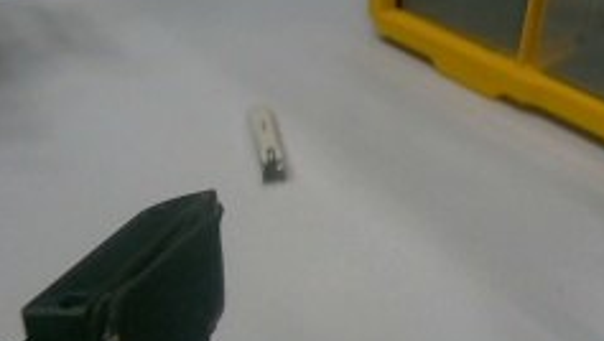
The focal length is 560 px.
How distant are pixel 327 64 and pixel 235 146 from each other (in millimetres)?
113

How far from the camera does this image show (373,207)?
0.889ft

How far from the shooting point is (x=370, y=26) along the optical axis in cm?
45.2

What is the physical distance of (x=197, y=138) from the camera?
32.9 cm

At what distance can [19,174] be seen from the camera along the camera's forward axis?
0.311m

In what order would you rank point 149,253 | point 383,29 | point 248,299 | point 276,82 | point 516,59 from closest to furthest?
point 149,253, point 248,299, point 516,59, point 276,82, point 383,29

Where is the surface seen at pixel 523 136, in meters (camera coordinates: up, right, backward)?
(0.021, 0.131, -0.313)

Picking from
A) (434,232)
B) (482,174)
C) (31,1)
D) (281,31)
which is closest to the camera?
(434,232)

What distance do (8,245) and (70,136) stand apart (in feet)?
0.290

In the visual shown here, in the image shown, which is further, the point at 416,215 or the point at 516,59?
the point at 516,59

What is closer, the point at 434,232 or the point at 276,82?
the point at 434,232

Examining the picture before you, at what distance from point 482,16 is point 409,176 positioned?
13.5 centimetres

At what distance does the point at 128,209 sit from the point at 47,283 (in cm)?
5.0

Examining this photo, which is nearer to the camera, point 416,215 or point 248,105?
point 416,215

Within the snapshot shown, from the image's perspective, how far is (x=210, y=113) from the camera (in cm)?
35.1

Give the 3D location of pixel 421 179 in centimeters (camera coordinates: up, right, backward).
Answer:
(-0.5, 6.3, -28.6)

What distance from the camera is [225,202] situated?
0.281m

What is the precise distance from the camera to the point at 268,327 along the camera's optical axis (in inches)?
8.58

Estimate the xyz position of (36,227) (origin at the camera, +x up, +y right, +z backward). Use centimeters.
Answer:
(-2.7, -11.9, -27.6)

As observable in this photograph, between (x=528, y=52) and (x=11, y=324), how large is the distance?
11.71 inches

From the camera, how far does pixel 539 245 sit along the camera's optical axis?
0.790 ft

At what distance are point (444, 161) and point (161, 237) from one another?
0.248 m

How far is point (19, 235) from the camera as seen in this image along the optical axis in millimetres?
272
